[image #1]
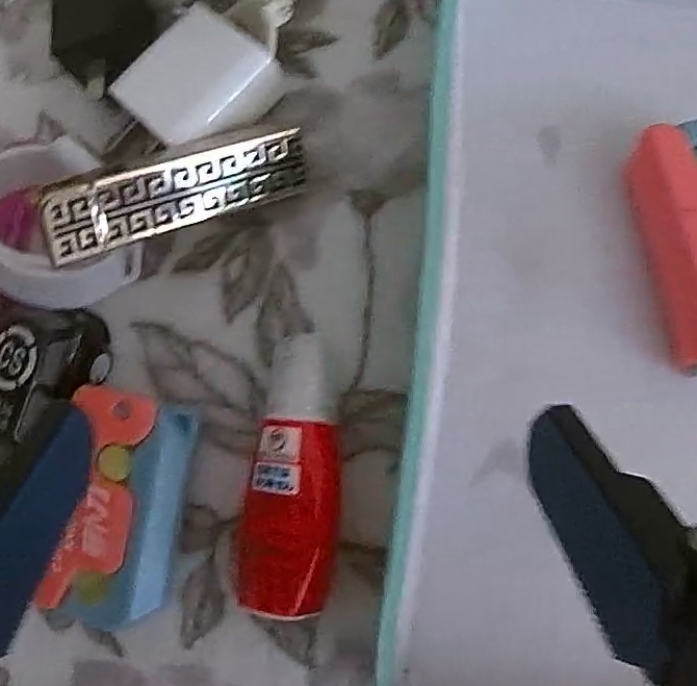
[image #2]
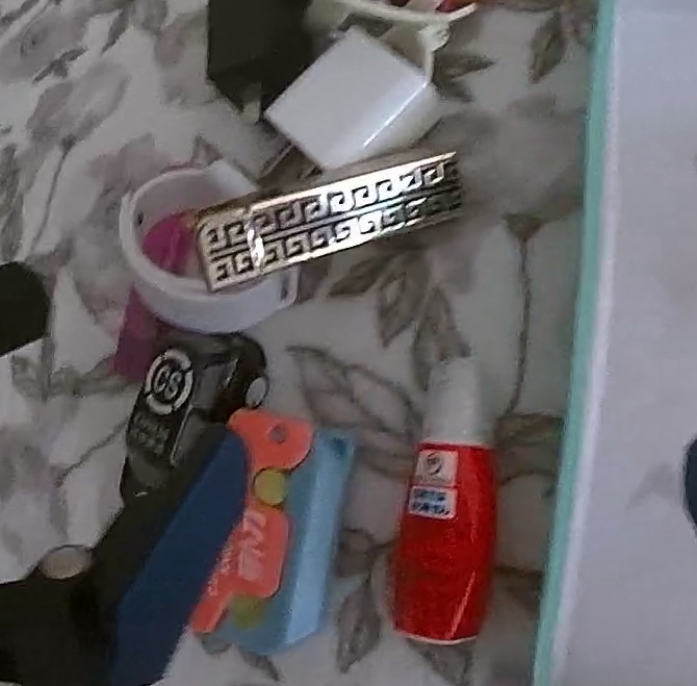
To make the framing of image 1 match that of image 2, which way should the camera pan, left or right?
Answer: left
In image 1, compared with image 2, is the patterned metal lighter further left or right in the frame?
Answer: left
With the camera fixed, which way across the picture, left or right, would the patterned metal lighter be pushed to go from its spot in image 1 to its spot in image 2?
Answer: right
